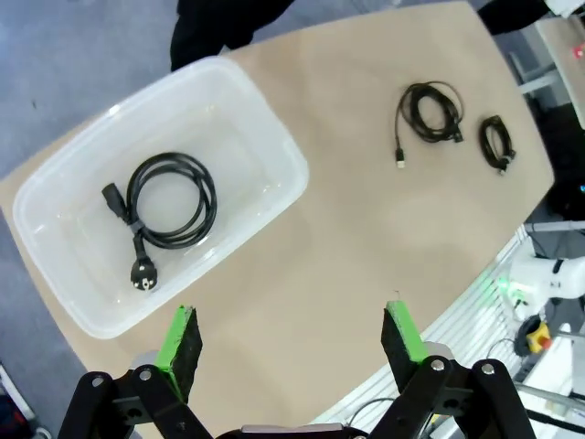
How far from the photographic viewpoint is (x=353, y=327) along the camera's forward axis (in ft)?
1.754

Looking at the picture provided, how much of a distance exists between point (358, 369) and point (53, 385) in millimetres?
1352

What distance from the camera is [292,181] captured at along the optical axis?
1.337ft

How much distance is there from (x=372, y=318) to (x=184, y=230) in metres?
0.344

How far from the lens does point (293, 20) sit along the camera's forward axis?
1499 millimetres

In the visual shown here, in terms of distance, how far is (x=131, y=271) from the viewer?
0.390 m

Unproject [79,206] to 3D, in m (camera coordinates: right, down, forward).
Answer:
(-0.295, -0.027, 0.398)

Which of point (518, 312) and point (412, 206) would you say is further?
point (518, 312)

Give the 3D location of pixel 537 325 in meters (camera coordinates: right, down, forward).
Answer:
(0.848, 0.342, 0.886)

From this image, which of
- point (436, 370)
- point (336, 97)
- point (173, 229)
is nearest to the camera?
point (436, 370)

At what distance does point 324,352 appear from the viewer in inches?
20.34

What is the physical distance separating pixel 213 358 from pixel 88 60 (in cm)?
145.3

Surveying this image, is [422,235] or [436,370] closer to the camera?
[436,370]

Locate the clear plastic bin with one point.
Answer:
(274,128)

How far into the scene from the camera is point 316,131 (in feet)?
1.745

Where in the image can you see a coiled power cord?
(173, 199)

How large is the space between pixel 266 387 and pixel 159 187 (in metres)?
0.345

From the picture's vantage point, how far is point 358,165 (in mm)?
553

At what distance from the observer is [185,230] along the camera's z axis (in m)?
0.430
